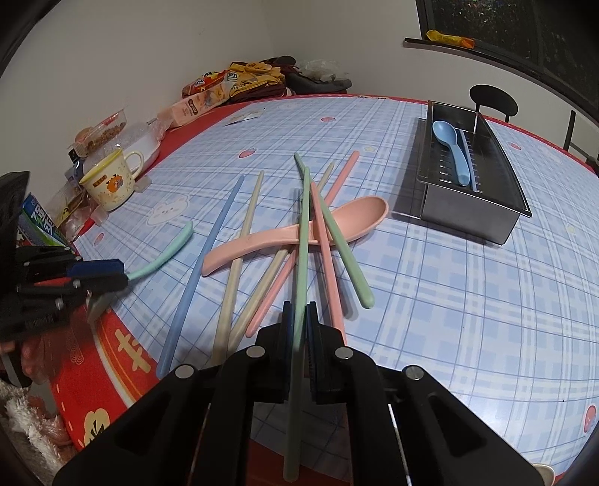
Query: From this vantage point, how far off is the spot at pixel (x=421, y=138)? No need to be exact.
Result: Somewhere near 0.26 m.
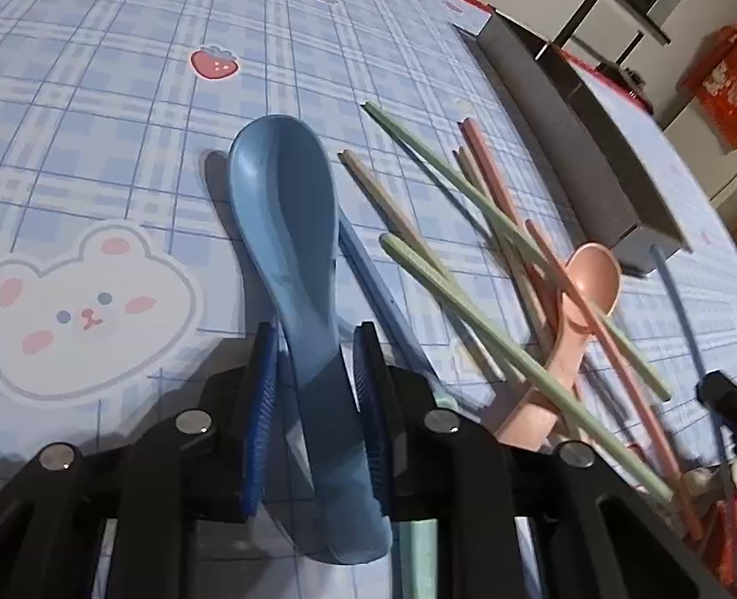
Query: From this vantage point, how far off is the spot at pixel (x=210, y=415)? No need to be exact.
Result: Somewhere near 0.08 m.
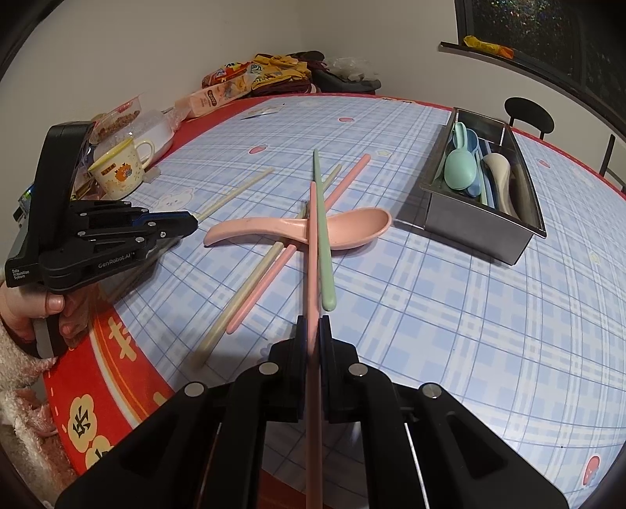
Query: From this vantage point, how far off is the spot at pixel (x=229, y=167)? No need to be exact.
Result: Somewhere near 0.29 m.
